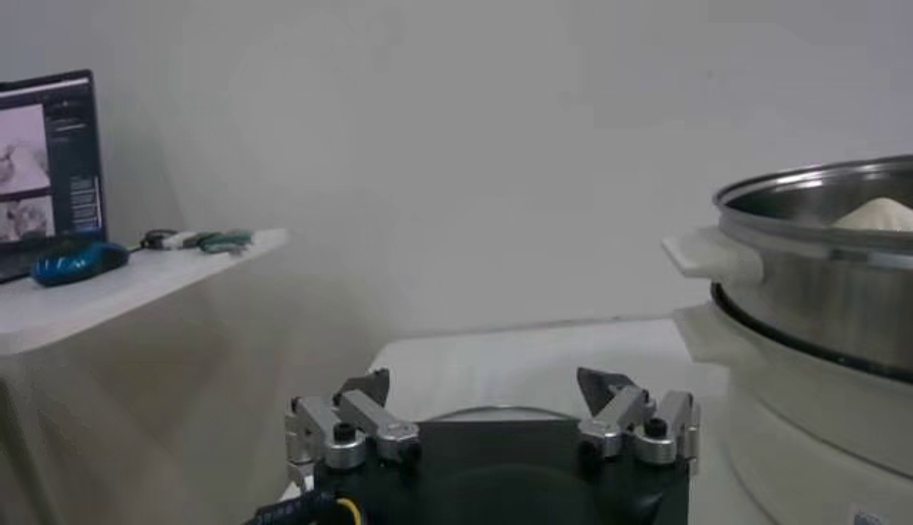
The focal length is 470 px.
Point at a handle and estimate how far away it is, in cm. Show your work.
Location: (708, 256)
Opposite edges: (668, 255), (759, 255)
Size in pixels = 759 - 668 = 91 px
Actual size ≈ 5.6 cm
Depth = focal length * actual size / size in pixels = 470 * 5.6 / 91 = 28.9 cm
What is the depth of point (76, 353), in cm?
86.8
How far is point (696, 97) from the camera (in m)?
0.601
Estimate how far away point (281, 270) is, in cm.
75.9
